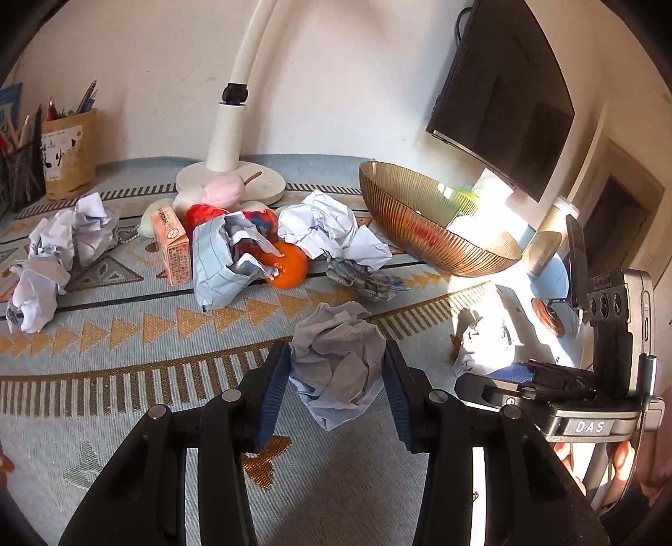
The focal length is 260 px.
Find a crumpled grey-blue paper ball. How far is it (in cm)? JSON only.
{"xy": [338, 366], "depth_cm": 10.8}
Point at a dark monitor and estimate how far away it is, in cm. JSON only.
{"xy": [500, 101], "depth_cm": 41.9}
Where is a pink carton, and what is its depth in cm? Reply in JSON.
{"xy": [172, 244], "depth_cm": 15.1}
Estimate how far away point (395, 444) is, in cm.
13.3
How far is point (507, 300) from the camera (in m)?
0.325
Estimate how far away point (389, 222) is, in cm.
28.2
